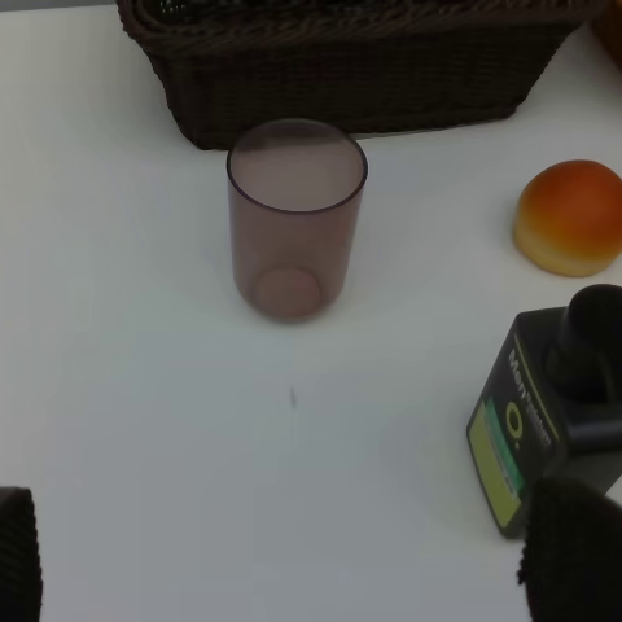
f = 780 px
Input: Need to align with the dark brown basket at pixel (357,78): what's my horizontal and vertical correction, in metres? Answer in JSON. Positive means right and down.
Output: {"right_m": 0.058, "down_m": -0.020}
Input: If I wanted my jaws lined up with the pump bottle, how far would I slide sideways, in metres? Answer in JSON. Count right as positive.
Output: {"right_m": 0.106}
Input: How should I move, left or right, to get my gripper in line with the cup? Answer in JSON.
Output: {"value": "right"}
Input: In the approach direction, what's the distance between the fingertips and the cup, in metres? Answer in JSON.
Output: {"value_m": 0.240}
